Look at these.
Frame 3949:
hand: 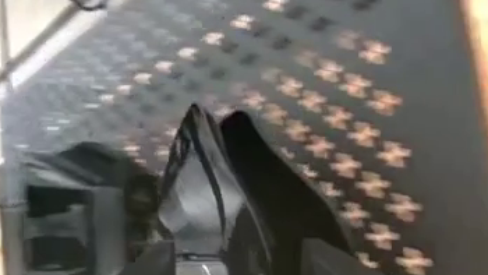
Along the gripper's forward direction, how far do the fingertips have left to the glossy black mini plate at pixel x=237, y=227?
2.1cm
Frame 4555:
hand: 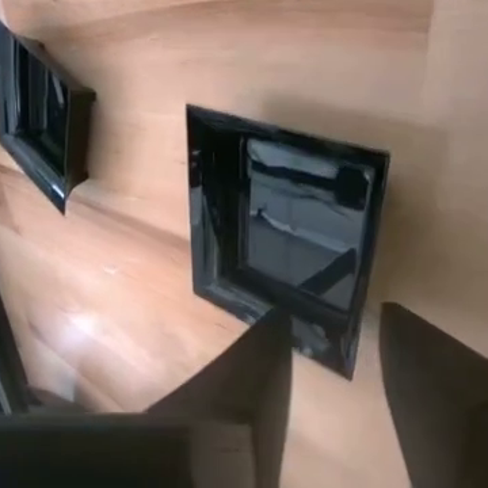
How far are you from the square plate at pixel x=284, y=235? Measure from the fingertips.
2.9cm
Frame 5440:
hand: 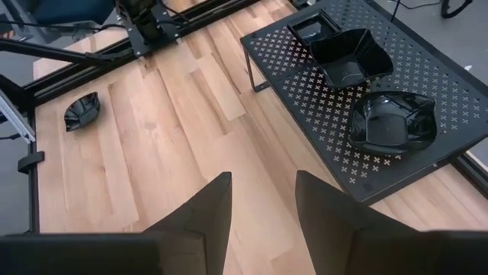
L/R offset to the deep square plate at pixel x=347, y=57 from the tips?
right 14.7cm
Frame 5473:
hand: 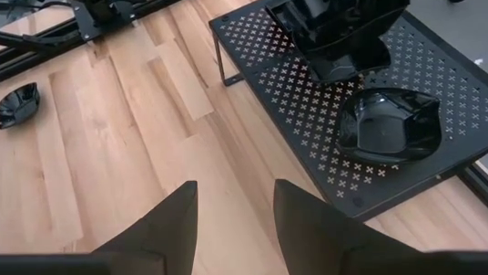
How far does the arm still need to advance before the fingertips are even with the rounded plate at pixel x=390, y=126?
19.1cm
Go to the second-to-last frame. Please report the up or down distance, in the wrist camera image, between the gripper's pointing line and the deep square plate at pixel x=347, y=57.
up 4.1cm
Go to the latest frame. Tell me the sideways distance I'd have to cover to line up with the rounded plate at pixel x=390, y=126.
right 17.3cm
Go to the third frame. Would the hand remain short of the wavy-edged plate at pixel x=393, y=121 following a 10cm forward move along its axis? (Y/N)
Y
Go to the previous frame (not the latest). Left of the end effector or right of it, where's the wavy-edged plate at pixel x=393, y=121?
right
